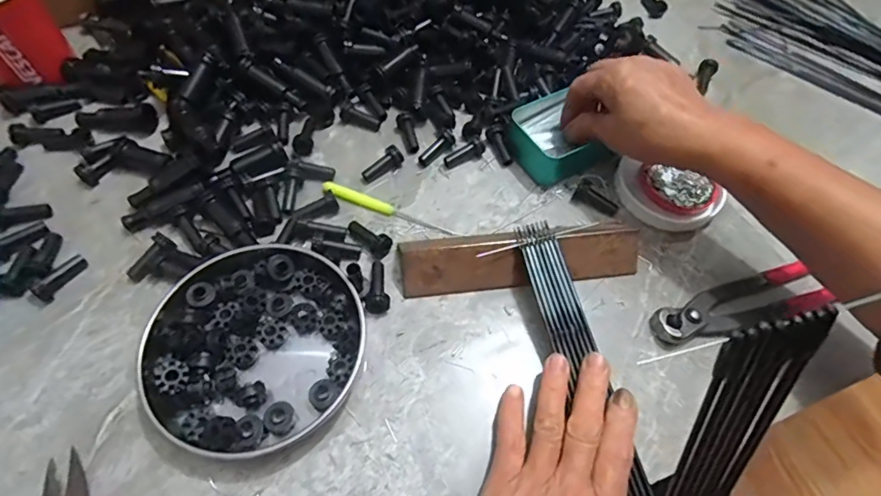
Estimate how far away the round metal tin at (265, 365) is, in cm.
32.0
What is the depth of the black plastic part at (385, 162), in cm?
41.5
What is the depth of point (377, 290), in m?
0.34
